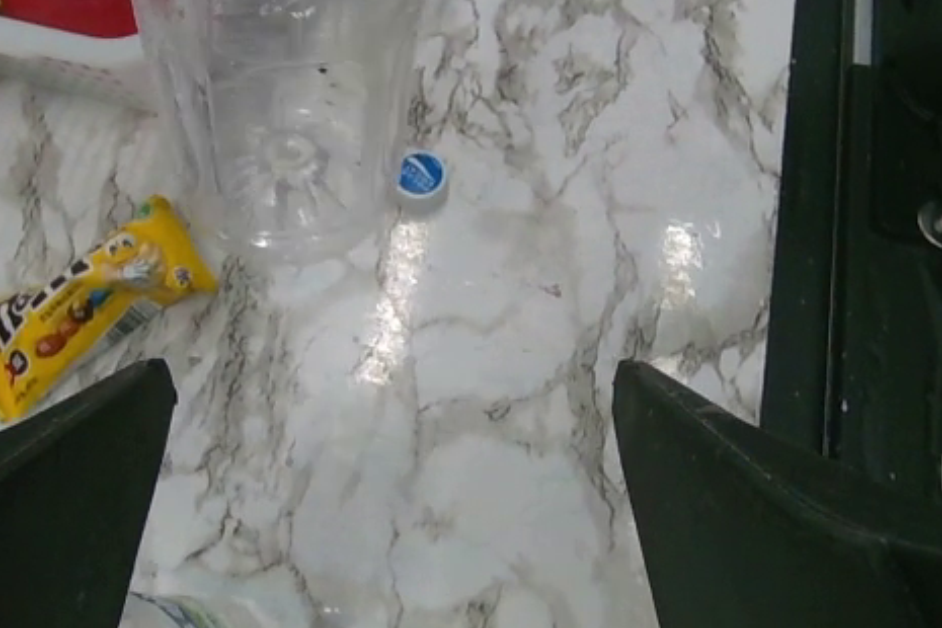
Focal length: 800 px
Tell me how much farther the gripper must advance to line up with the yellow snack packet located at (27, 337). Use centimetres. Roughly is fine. It's 13 centimeters.
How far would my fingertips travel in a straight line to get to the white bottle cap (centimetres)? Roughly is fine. About 27 centimeters straight-line.
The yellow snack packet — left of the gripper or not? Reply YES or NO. YES.
